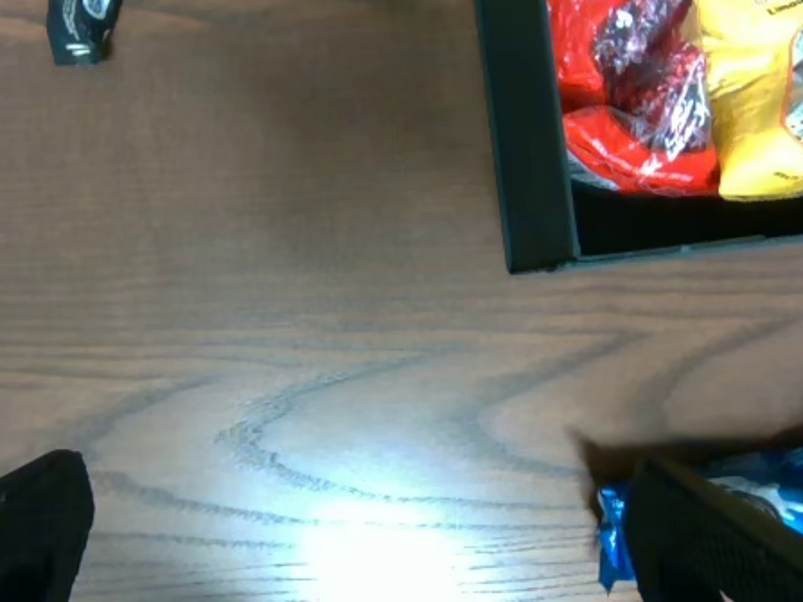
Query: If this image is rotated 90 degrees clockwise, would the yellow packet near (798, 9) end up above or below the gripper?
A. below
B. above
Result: A.
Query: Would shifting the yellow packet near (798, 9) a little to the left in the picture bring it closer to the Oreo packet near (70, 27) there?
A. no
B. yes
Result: B.
